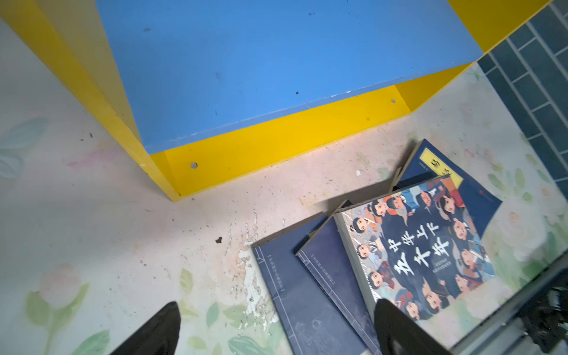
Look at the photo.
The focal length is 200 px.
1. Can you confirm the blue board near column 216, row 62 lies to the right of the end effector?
no
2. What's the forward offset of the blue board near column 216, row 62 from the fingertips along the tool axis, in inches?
About 6.5 inches.
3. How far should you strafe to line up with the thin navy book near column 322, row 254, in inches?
2.8 inches to the right or so.
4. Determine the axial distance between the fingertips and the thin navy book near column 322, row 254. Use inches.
The thin navy book near column 322, row 254: 6.4 inches.
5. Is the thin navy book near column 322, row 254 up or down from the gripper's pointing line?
The gripper should go down.
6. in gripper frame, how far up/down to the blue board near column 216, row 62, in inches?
Go 4.2 inches up.
